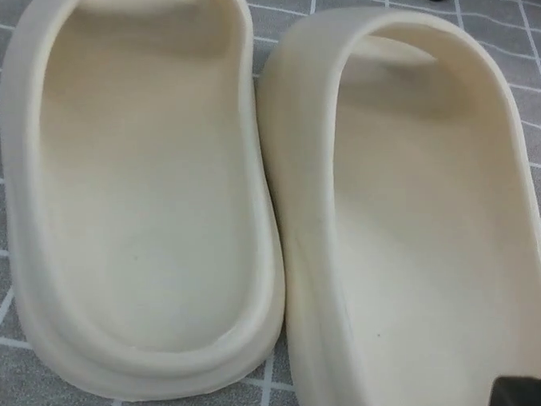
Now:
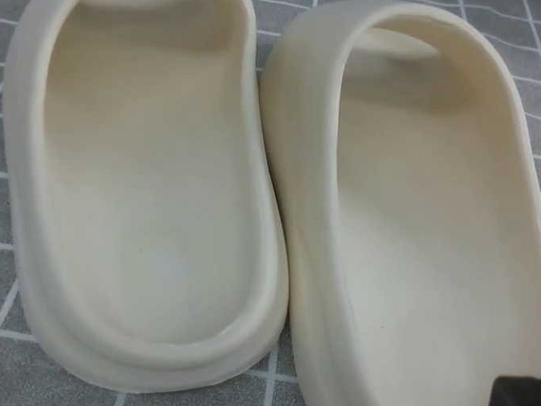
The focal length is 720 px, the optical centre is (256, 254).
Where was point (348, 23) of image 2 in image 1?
[345, 31]
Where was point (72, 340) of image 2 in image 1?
[67, 348]
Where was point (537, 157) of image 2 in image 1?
[533, 165]
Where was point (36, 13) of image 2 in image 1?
[33, 19]
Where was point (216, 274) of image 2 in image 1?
[212, 282]
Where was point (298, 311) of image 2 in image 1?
[294, 319]
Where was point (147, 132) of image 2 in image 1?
[144, 138]
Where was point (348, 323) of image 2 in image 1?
[344, 332]
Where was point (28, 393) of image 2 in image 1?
[23, 401]
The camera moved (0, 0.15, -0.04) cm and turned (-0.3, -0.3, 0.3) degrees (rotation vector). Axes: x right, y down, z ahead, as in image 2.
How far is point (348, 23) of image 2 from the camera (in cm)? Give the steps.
In image 1: (345, 31)
Lens distortion: small
Without the rotation = (345, 31) rotated by (0.3, 0.3, -0.3) degrees = (348, 26)
Shift in y = 26 − 23 = 3 px, too small to triangulate
Depth ≈ 27.3 cm
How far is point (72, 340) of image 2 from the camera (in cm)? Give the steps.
In image 1: (67, 348)
Lens distortion: small
Without the rotation = (67, 348) rotated by (0.3, 0.3, -0.3) degrees = (72, 345)
Shift in y = 345 − 340 = 5 px, too small to triangulate
Depth ≈ 22.4 cm
